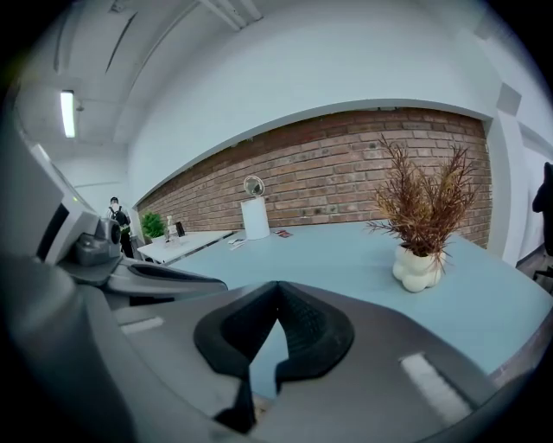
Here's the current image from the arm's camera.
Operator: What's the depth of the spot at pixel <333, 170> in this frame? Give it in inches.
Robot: 27.7 in
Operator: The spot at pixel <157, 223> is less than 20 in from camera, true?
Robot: no
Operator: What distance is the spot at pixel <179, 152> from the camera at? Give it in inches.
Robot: 39.0 in
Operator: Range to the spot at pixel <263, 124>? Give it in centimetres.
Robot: 66.7 cm
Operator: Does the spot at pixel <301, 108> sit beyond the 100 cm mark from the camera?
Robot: no
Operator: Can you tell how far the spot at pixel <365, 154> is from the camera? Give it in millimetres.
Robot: 616 mm
